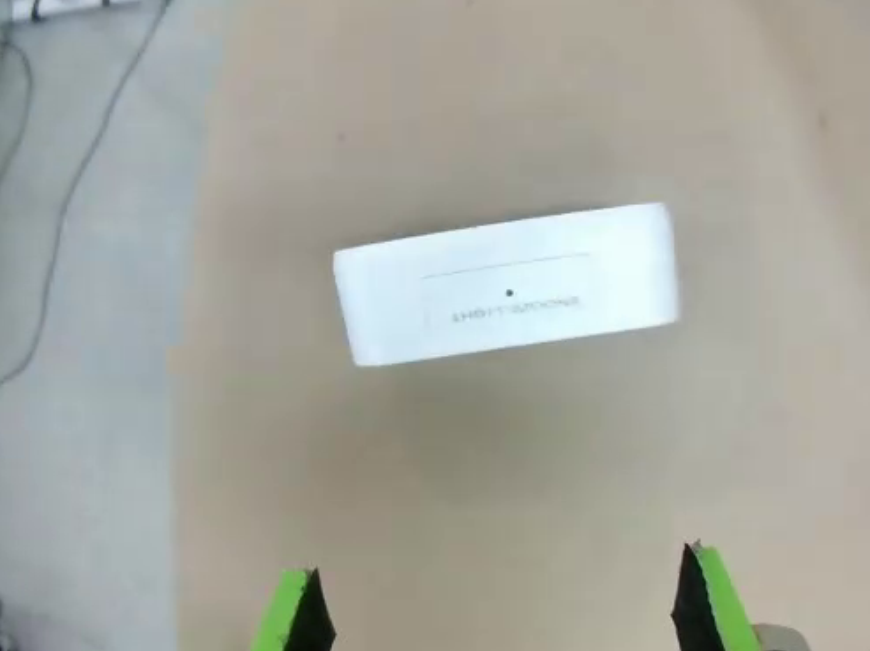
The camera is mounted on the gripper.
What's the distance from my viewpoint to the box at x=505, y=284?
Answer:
24.0 cm
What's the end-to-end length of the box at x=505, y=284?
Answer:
13.4 cm
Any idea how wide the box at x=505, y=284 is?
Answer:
4.7 cm
